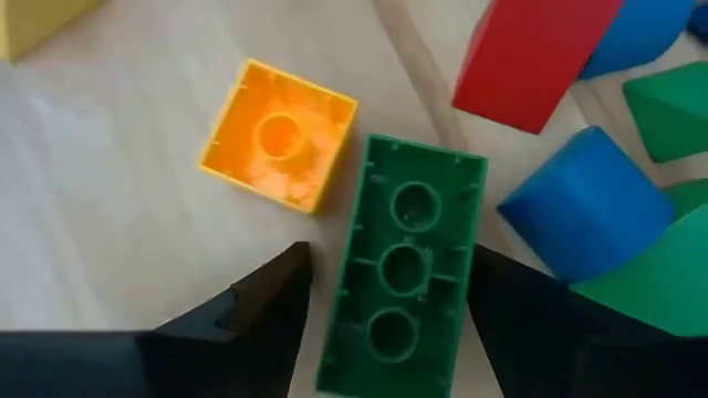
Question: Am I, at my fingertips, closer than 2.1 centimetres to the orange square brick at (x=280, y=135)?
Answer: Nope

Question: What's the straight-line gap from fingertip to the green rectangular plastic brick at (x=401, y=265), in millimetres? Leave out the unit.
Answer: 22

